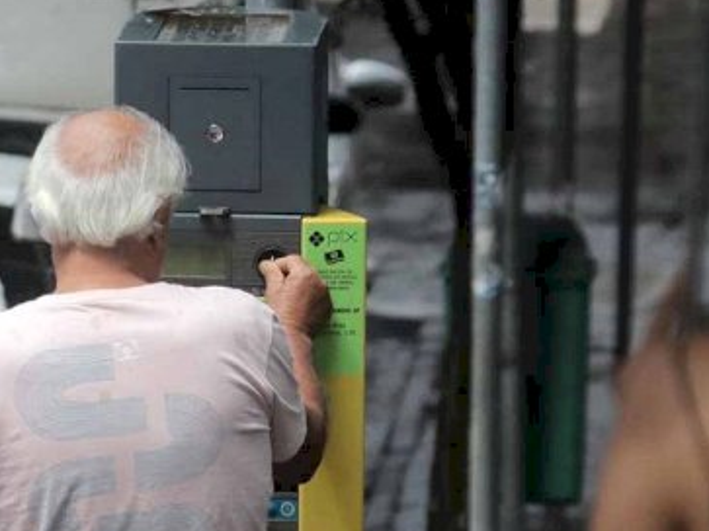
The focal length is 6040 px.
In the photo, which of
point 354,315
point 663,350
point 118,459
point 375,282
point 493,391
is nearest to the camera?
point 663,350

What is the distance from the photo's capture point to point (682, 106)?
3595 cm

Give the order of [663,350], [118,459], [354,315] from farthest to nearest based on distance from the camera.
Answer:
[354,315]
[118,459]
[663,350]

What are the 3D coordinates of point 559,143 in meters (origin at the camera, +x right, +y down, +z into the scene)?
(0.84, -0.50, 24.77)

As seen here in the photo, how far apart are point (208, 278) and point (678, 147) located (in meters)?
24.9

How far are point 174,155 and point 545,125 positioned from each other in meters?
27.6

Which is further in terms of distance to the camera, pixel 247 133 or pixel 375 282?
pixel 375 282

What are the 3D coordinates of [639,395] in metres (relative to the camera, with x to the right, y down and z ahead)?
(0.24, 0.11, 5.05)

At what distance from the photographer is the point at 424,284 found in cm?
2762

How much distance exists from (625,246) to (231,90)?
8.70 metres

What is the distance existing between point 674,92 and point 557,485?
1935 cm

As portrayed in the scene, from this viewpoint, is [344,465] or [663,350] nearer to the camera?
[663,350]

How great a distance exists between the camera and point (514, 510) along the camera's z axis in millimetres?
16751

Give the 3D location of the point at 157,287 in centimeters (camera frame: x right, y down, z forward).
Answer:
(-26, 3, 787)

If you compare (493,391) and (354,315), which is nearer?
(354,315)

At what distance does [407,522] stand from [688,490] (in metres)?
15.7

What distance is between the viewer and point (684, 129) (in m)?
35.3

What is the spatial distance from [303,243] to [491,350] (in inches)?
128

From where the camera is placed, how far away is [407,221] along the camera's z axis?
30.3m

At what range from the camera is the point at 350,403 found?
403 inches

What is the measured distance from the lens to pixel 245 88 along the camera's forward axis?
404 inches

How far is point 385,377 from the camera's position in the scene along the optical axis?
2447cm

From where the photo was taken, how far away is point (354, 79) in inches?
831
